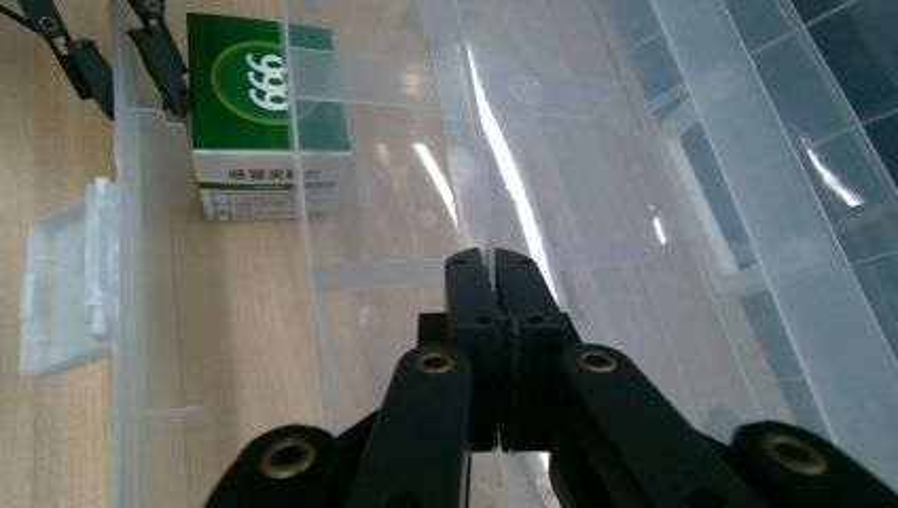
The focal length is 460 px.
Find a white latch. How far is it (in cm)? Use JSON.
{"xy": [70, 280], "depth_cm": 19.3}
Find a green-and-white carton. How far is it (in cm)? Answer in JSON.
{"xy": [238, 68], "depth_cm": 23.9}
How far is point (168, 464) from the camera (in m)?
0.231
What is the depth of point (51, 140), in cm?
26.8
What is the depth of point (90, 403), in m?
0.230
